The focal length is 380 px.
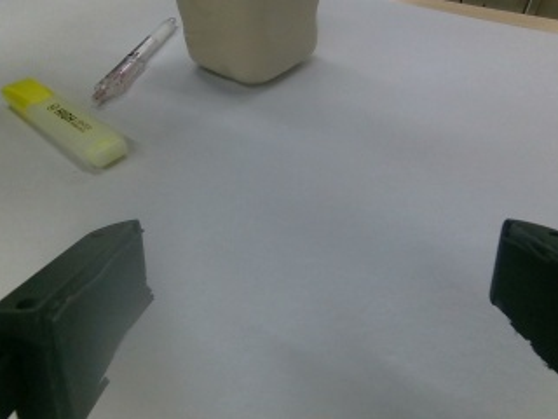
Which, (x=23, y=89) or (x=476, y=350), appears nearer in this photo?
(x=476, y=350)

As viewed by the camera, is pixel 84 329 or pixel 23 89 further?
pixel 23 89

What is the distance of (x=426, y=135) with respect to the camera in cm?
22.4

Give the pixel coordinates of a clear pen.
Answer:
(135, 60)

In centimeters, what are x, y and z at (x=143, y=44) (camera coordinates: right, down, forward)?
(-11.0, -13.4, 30.8)

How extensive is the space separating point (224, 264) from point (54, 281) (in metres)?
0.100

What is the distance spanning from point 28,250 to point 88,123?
8.1 cm

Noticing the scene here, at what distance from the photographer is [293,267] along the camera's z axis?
16.1 centimetres

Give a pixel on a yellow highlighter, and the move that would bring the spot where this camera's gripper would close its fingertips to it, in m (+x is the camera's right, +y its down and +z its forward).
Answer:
(63, 123), offset (-0.136, -0.057, 0.109)

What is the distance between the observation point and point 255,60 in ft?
0.819

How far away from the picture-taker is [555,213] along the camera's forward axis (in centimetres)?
17.7

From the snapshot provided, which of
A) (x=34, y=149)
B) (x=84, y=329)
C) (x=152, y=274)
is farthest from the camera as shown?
(x=34, y=149)

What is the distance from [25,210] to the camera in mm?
191

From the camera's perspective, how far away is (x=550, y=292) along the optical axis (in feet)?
0.231

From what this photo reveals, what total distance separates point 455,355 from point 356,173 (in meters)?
0.101

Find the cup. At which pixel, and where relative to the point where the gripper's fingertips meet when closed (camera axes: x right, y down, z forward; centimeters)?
(250, 34), offset (-2.8, -11.6, 12.4)

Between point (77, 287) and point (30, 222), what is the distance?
0.148 meters

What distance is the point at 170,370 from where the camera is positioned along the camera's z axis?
0.132 meters

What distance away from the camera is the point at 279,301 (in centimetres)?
15.0

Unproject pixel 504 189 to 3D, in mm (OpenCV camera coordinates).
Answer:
(114, -10, 189)
